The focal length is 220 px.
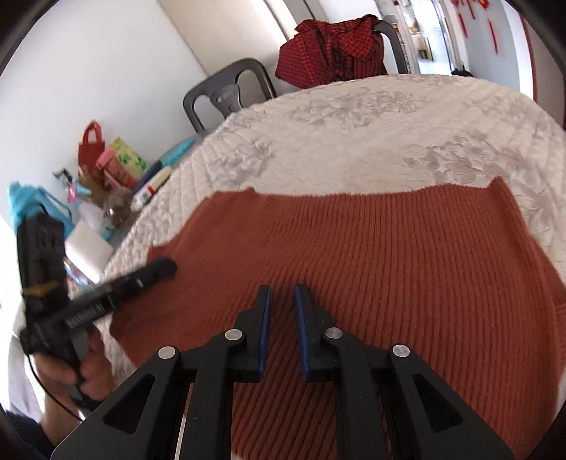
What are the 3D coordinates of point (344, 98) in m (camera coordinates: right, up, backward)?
(0.112, 0.248, -0.319)

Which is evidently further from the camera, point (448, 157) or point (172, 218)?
point (172, 218)

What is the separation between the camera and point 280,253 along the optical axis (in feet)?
0.464

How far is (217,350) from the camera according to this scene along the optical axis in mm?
63

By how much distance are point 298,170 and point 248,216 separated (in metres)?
0.079

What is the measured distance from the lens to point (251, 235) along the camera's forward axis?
16.6cm

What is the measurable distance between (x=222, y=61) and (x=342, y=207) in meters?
1.132

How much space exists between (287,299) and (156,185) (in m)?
0.462

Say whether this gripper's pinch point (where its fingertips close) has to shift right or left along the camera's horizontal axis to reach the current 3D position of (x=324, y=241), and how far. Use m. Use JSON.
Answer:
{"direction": "right", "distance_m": 0.026}

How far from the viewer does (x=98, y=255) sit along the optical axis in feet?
1.081

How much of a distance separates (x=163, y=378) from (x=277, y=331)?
0.215ft

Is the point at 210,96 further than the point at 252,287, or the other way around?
the point at 210,96

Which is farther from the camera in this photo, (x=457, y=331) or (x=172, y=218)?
(x=172, y=218)

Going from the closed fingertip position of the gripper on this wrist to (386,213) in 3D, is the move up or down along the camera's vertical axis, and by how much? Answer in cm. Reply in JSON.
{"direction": "up", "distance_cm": 5.2}

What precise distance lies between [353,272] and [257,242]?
0.244 ft

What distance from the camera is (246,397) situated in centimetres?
8.4

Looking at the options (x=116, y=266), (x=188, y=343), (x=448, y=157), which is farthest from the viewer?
(x=116, y=266)

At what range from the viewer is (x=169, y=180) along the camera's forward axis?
1.404 ft

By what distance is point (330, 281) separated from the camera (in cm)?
11.2

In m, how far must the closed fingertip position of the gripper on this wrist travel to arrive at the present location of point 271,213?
0.073

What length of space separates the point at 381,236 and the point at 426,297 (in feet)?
0.150

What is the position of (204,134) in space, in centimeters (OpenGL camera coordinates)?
(-25.9, 34.7, -64.6)

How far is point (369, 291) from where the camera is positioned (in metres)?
0.100

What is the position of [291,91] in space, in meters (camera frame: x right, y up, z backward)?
(0.037, 0.555, -0.690)

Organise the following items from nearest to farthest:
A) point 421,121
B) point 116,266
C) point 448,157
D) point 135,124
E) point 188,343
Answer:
point 188,343 < point 448,157 < point 421,121 < point 116,266 < point 135,124

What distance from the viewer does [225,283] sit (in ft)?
0.455

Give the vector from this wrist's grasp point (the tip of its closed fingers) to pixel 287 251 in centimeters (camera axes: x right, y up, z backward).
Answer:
(0.3, 2.8, -1.2)
